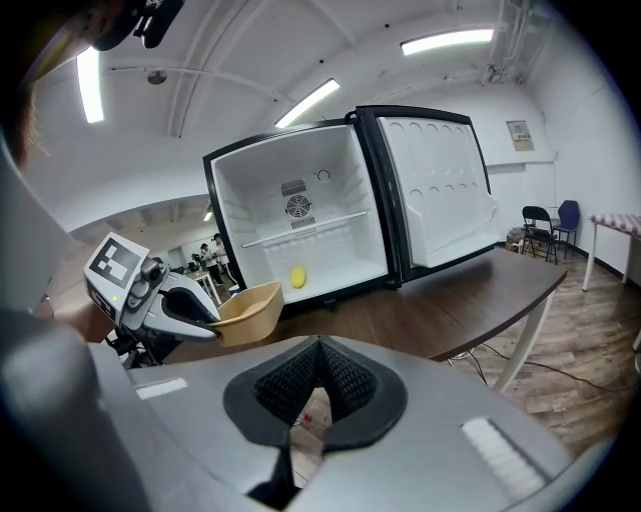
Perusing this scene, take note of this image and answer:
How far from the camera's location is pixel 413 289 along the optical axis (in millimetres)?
373

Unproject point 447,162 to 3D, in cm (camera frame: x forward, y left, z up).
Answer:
(30.6, -34.9, 26.1)

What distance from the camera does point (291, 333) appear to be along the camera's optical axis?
0.34 metres

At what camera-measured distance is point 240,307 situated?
1.001 ft

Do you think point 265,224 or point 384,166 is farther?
point 265,224

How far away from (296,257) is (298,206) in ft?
0.65

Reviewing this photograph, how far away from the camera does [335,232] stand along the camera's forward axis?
1.928 ft

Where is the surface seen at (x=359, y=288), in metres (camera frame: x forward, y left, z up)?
(0.408, -0.105, -0.089)

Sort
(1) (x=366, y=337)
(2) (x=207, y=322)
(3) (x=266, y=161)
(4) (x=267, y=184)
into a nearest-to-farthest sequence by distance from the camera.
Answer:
(2) (x=207, y=322) → (1) (x=366, y=337) → (3) (x=266, y=161) → (4) (x=267, y=184)

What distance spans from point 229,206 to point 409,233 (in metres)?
0.47

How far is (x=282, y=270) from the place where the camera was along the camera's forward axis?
23.30 inches

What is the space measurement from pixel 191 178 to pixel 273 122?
194.7 cm

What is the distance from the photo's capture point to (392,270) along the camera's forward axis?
406 millimetres

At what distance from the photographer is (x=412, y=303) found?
1.044ft

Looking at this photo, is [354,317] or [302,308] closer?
[354,317]

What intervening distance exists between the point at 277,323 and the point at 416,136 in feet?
2.05

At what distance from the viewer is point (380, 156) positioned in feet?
0.99
